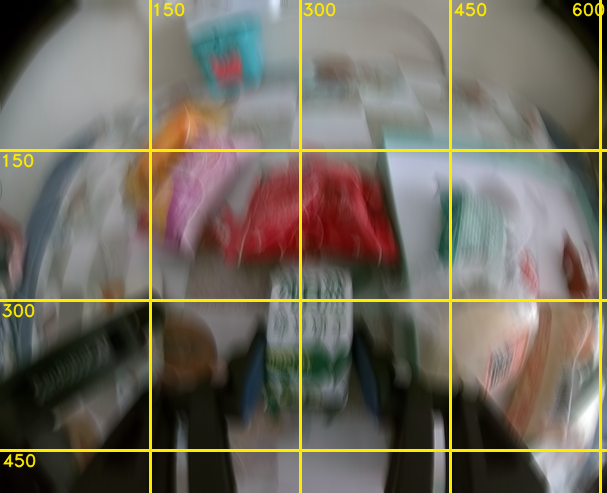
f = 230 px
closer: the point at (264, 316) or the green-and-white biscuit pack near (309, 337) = the green-and-white biscuit pack near (309, 337)
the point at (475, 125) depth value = 179 mm
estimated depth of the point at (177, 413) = 60 mm
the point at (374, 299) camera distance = 131 mm
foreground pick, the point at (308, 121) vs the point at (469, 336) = the point at (469, 336)
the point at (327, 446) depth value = 106 mm
